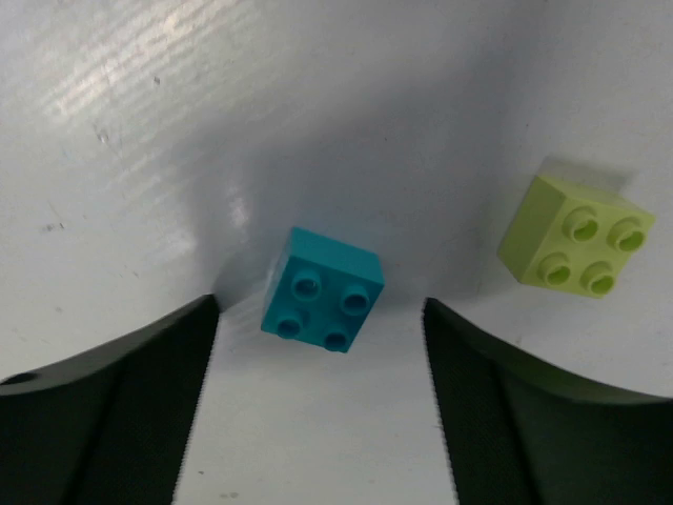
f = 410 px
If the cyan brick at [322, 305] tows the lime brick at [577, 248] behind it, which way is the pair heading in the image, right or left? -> left
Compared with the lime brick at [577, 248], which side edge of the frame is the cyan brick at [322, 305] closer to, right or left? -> left
